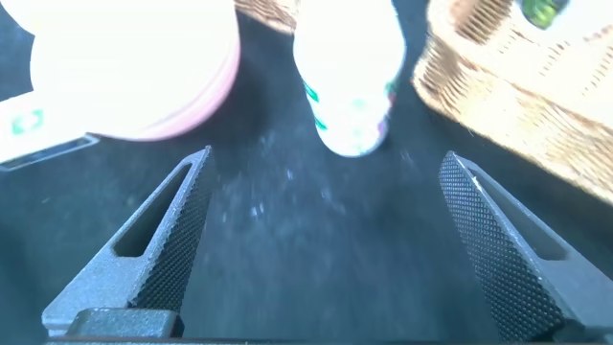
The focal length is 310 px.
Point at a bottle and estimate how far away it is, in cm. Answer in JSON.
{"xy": [350, 48], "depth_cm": 13.0}
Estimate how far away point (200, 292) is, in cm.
22.3
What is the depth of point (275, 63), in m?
0.266
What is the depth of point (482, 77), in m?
0.176
